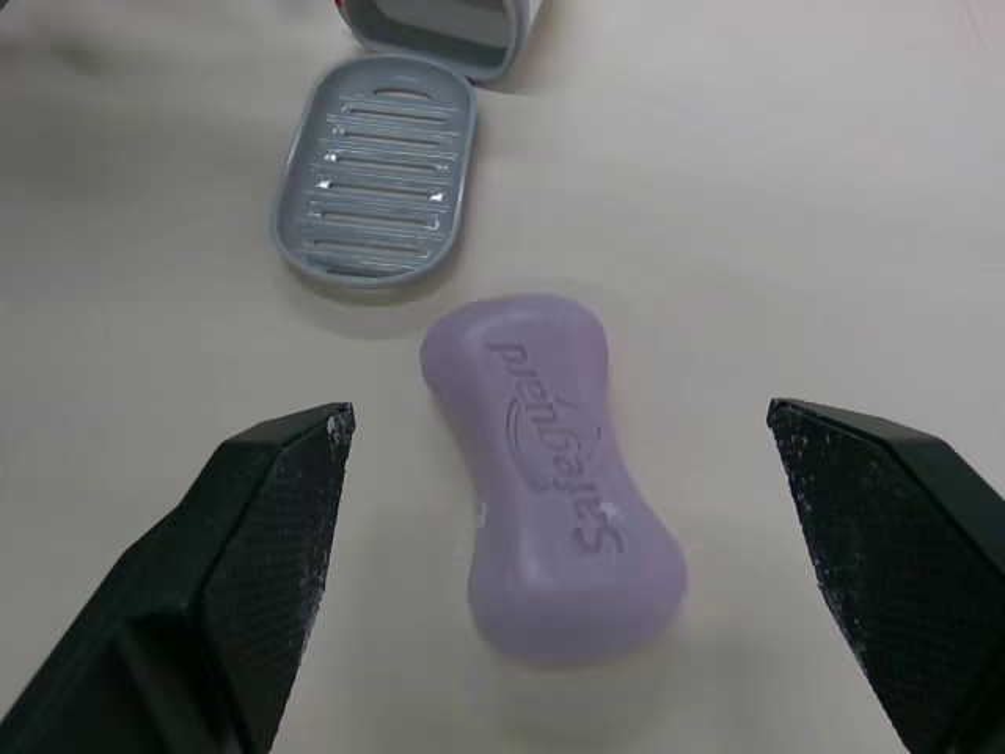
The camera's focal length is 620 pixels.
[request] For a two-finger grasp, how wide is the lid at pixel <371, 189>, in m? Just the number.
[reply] 0.061
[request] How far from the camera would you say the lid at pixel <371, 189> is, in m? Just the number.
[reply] 0.210
